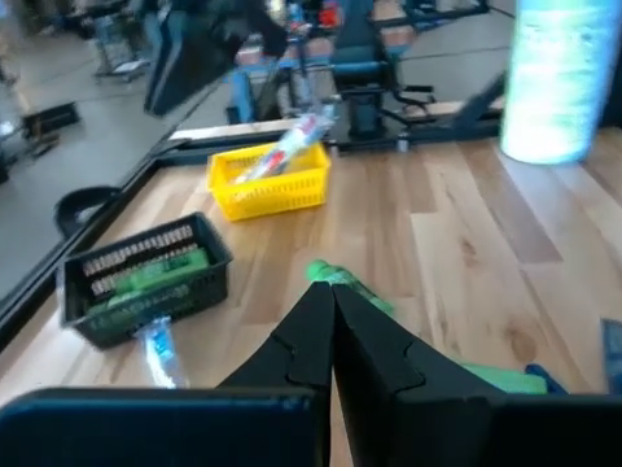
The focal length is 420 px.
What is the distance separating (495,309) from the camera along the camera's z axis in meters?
0.366

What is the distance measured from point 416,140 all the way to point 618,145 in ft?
0.878

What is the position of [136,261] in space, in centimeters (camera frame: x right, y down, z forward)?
(-19.1, 3.0, 45.0)

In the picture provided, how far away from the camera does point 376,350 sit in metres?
0.070

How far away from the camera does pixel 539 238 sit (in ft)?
1.443

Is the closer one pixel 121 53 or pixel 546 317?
pixel 546 317

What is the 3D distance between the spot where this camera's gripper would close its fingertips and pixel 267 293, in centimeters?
31.8

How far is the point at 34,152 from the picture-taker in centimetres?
363.8

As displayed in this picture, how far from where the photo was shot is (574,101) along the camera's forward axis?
20.19 inches

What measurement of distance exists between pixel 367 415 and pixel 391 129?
25.48 inches

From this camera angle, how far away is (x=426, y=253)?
443 mm

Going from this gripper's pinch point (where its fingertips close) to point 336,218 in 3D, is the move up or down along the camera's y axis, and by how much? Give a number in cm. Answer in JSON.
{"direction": "up", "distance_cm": 3.8}

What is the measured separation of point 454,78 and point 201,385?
11.954ft

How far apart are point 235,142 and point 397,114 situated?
285 mm

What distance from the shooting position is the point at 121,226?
57.8cm

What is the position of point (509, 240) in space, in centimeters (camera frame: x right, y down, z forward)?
(20.6, 0.7, 44.3)

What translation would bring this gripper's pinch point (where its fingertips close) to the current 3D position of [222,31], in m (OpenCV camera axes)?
(-0.074, -0.176, 0.212)

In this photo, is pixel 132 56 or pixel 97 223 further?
pixel 132 56

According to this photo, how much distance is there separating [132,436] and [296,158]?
22.06 inches

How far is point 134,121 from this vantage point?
158.95 inches

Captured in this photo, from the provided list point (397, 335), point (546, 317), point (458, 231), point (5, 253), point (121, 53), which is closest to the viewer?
point (397, 335)

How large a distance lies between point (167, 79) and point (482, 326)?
323 mm

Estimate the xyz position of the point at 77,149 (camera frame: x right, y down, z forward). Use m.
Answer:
(-2.050, -0.732, 3.574)

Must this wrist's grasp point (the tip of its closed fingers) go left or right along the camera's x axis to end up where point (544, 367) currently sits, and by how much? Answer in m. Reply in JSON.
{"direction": "right", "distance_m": 0.167}

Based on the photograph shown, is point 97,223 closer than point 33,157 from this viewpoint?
Yes

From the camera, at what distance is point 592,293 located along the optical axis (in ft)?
1.207

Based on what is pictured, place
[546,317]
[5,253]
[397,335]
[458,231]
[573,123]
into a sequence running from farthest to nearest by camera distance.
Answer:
[5,253], [573,123], [458,231], [546,317], [397,335]
